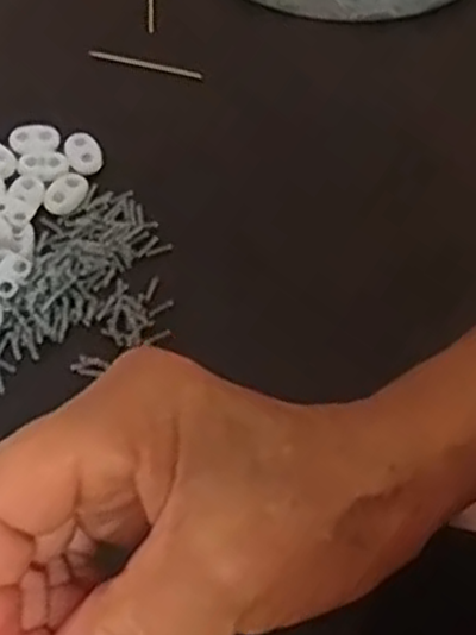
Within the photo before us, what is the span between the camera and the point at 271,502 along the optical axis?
0.635 feet

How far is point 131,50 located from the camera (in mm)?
437

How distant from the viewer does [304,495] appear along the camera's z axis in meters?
0.196

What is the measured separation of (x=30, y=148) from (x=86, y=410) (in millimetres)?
232

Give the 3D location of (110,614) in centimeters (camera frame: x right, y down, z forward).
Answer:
(-2.8, 6.4, 19.8)

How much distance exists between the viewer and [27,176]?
385 millimetres

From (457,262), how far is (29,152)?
0.696 feet

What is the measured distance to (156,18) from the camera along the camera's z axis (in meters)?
0.448

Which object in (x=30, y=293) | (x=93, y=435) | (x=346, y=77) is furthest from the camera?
(x=346, y=77)

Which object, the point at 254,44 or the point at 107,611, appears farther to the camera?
the point at 254,44

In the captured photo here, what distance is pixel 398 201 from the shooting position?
16.93 inches

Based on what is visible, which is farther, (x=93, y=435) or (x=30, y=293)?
(x=30, y=293)

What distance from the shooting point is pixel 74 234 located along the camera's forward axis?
375 millimetres

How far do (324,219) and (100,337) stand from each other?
0.465ft

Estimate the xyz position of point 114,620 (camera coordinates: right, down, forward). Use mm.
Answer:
(-27, 65, 197)

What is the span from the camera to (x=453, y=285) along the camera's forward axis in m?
0.436

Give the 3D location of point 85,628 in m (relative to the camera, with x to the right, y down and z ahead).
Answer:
(-0.034, 0.068, 0.201)

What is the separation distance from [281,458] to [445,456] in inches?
1.89

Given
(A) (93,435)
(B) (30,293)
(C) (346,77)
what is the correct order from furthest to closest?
1. (C) (346,77)
2. (B) (30,293)
3. (A) (93,435)

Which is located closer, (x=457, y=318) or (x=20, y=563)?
(x=20, y=563)

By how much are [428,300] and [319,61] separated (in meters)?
0.131

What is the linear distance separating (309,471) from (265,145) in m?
0.260

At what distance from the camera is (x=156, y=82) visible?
434 millimetres
